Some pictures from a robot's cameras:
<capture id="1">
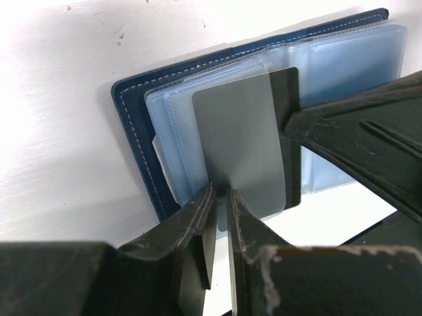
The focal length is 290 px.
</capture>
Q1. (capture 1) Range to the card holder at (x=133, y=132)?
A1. 12.6 cm

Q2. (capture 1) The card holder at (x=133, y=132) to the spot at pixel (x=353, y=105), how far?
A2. 9.8 cm

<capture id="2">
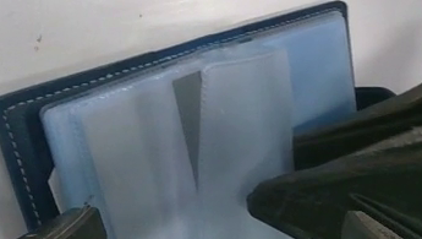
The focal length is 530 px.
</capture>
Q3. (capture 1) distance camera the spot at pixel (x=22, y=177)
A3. 11.7 cm

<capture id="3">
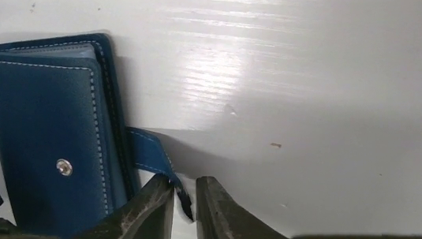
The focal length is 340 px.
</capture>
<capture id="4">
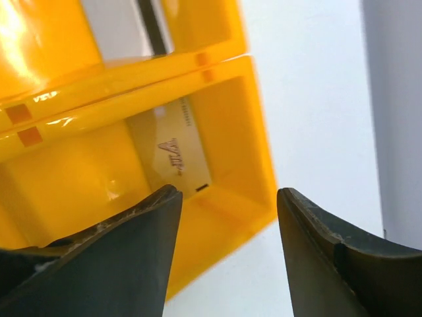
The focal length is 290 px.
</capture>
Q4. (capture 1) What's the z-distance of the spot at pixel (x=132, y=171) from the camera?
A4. 13.6 cm

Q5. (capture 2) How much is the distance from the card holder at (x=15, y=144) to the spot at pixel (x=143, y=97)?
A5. 4.3 cm

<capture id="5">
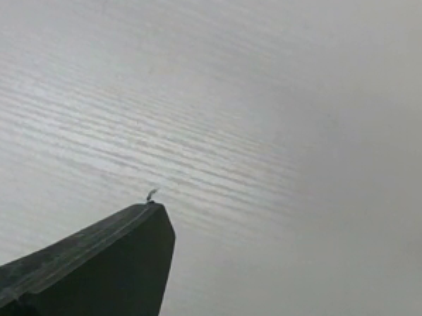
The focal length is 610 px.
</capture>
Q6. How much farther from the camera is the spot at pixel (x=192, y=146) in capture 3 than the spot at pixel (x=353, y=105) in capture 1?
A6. 2.9 cm

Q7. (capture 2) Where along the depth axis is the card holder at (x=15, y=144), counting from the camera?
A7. 16.6 cm

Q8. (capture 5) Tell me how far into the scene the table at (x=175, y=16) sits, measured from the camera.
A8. 32.1 cm

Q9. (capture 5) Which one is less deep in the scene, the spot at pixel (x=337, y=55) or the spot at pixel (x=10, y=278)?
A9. The spot at pixel (x=10, y=278)

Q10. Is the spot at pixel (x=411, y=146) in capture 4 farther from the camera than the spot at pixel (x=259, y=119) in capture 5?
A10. Yes

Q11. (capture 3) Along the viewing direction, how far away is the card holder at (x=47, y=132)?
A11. 15.2 cm

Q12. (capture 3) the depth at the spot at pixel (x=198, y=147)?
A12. 15.3 cm

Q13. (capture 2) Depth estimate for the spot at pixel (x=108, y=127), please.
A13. 17.5 cm

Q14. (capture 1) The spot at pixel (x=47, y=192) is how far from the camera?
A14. 12.3 cm

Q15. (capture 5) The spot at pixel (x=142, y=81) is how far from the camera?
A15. 31.4 cm

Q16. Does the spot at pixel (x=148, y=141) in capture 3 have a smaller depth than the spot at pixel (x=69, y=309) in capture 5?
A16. No

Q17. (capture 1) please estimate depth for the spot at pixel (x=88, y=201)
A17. 13.2 cm

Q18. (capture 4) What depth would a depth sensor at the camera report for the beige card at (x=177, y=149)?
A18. 24.4 cm

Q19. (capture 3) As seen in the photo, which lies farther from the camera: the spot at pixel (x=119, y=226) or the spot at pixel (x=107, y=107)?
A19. The spot at pixel (x=107, y=107)

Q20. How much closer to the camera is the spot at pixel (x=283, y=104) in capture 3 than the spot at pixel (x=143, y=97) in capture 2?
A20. 4.7 cm

